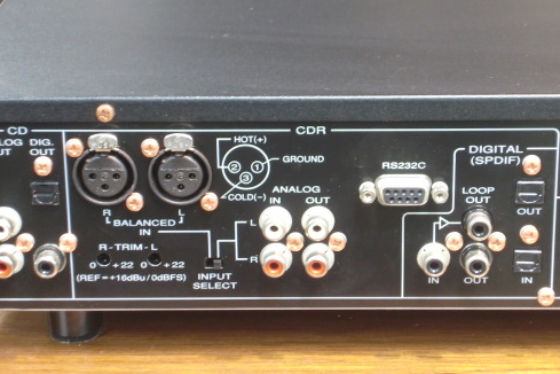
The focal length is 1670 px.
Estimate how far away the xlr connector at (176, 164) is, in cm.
57.6
